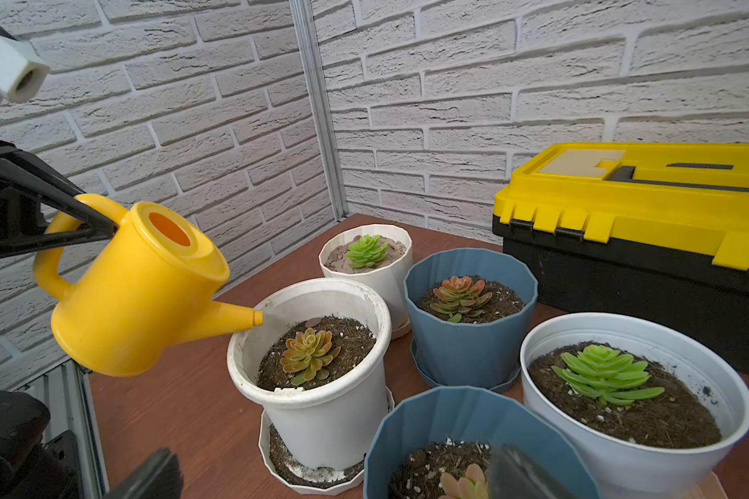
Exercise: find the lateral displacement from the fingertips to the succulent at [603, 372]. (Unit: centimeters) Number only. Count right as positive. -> +20.7
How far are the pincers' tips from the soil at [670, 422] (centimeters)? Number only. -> 28.3
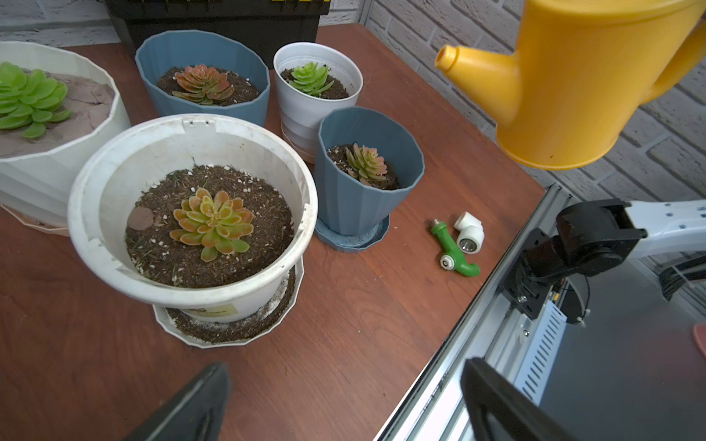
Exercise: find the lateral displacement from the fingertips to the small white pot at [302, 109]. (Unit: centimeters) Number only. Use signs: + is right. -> -6.3
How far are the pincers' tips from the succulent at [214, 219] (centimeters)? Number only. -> 16.8
